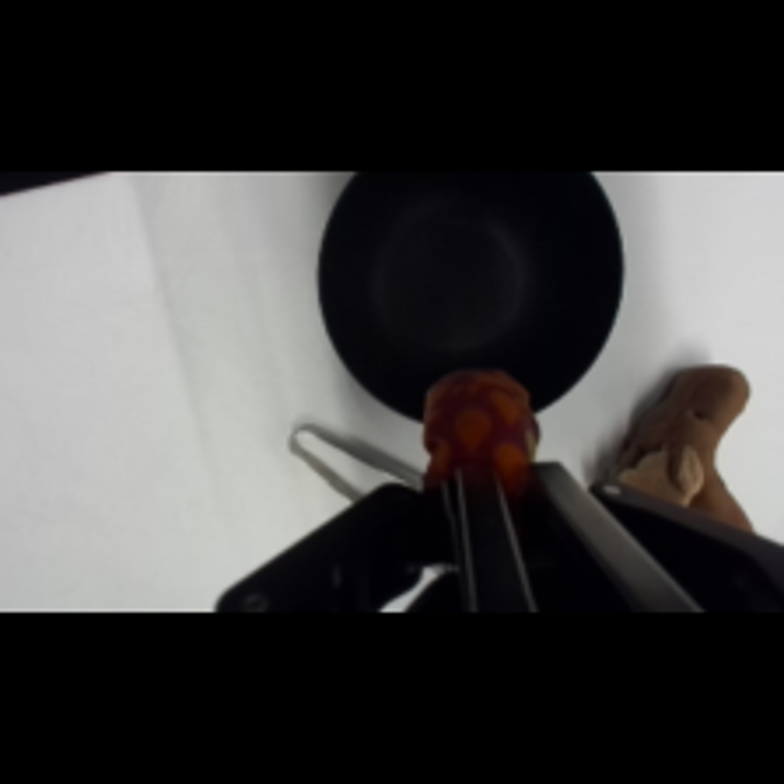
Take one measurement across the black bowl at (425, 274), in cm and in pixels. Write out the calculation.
Actual size ≈ 17.5 cm
Edges: (323, 295), (621, 295)
Size in the image = 621 - 323 = 298 px
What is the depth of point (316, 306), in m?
0.307
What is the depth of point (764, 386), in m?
0.315
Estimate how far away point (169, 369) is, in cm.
31.4
